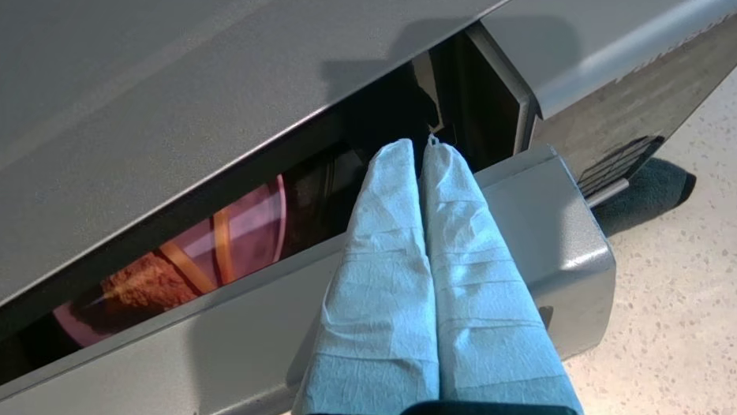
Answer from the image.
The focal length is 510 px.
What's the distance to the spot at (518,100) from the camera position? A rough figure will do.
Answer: 0.11 metres.
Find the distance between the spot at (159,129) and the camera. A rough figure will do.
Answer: 0.13 metres.
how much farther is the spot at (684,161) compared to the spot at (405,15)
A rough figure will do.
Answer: 0.25 metres.
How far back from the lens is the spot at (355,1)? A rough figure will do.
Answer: 0.12 metres.
